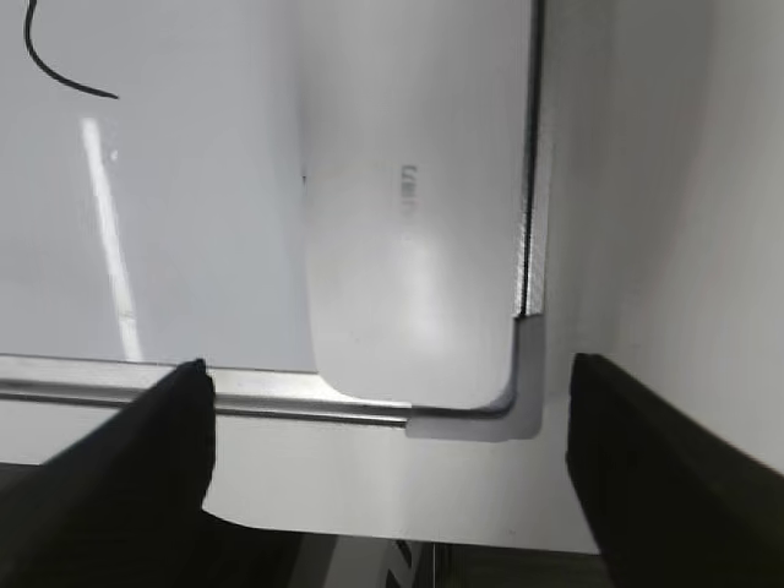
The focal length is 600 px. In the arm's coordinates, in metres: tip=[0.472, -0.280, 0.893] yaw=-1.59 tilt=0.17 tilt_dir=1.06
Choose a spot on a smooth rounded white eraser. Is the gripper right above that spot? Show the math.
Smooth rounded white eraser: at (410, 208)
Where the gripper would land: (415, 290)
Offset right in the image ~ -0.002 m
Offset up in the image ~ 0.025 m
Image right, in the arm's axes = (cos(yaw), sin(yaw)) = (cos(-1.59), sin(-1.59)) = (-0.019, -1.000)
Image up, in the arm's axes = (-sin(yaw), cos(yaw)) = (1.000, -0.019)
Move = offset right * image right + offset up * image up = -0.002 * (-0.019, -1.000) + 0.025 * (1.000, -0.019) = (0.025, 0.002) m
Goal = tip + move = (0.472, -0.280) + (0.025, 0.002) = (0.497, -0.278) m
Length of the move = sqrt(0.025**2 + 0.002**2) = 0.025 m
Lined up (within 0.02 m)? 0.025 >= 0.02, so no
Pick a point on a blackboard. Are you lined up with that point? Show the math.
Blackboard: at (159, 222)
Where the gripper would land: (415, 290)
Offset right in the image ~ -0.095 m
Offset up in the image ~ 0.008 m
Image right, in the arm's axes = (cos(yaw), sin(yaw)) = (cos(-1.59), sin(-1.59)) = (-0.019, -1.000)
Image up, in the arm's axes = (-sin(yaw), cos(yaw)) = (1.000, -0.019)
Move = offset right * image right + offset up * image up = -0.095 * (-0.019, -1.000) + 0.008 * (1.000, -0.019) = (0.010, 0.095) m
Goal = tip + move = (0.472, -0.280) + (0.010, 0.095) = (0.482, -0.185) m
Length of the move = sqrt(0.010**2 + 0.095**2) = 0.096 m
Lined up (within 0.02 m)? 0.096 >= 0.02, so no
